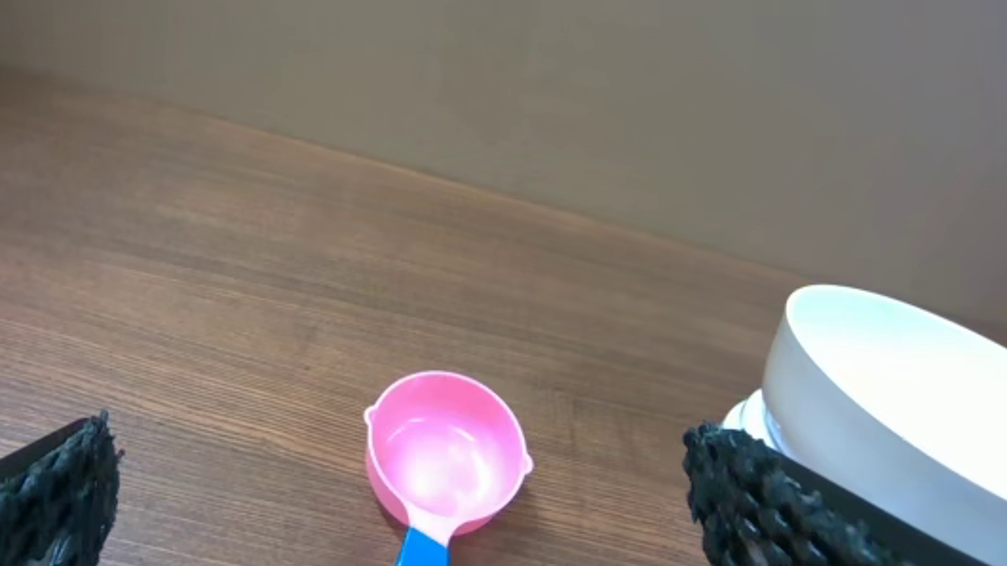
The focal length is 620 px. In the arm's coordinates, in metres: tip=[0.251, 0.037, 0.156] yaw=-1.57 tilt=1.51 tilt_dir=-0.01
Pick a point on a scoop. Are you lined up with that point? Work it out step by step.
Scoop: at (447, 460)
Spot straight below the gripper: below the image
Offset right in the image ≈ 0.053 m
Offset up in the image ≈ 0.148 m
Image right, in the arm's axes = (cos(yaw), sin(yaw)) = (cos(-1.57), sin(-1.57)) = (0.001, -1.000)
Image up, in the arm's axes = (-sin(yaw), cos(yaw)) = (1.000, 0.001)
Move = offset right × image right + offset up × image up = 0.053 × (0.001, -1.000) + 0.148 × (1.000, 0.001) = (0.148, -0.053) m
New position = tip + move = (0.251, 0.037) + (0.148, -0.053) = (0.399, -0.016) m
Length of the move = √(0.148² + (-0.053)²) = 0.157 m
Lined up (within 0.02 m)? 0.157 ≥ 0.02, so no
